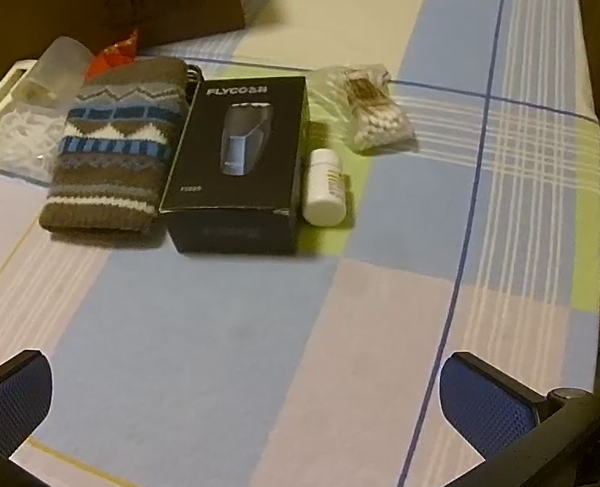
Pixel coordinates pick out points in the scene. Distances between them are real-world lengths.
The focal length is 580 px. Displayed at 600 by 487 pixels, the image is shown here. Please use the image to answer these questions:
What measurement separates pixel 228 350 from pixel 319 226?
0.327ft

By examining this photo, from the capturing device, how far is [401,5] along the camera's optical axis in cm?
52.3

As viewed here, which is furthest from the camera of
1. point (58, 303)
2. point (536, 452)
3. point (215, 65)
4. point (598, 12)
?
point (598, 12)

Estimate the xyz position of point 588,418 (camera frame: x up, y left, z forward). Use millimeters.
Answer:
(-28, -45, 82)

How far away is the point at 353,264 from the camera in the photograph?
0.363m

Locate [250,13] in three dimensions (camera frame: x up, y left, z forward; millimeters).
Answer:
(219, 45, 535)

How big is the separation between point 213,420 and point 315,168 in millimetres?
168

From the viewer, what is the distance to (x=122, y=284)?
36.7cm

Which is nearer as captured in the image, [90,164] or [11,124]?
[90,164]

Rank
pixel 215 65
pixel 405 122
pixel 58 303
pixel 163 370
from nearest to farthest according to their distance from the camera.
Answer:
pixel 163 370
pixel 58 303
pixel 405 122
pixel 215 65

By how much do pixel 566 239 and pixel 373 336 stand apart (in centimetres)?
14.4

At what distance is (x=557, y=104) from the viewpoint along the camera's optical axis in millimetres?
431

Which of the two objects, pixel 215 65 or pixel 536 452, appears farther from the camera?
pixel 215 65

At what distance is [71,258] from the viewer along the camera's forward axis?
38.3 centimetres

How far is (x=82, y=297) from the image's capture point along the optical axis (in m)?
0.363

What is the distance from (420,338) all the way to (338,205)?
96 mm

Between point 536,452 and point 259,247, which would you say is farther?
point 259,247

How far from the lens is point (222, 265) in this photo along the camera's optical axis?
370 millimetres

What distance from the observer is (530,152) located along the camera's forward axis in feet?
1.333

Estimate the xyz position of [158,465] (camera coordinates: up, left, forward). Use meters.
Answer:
(-0.119, 0.073, 0.295)

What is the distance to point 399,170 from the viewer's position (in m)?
0.406

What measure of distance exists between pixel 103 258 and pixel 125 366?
83 mm
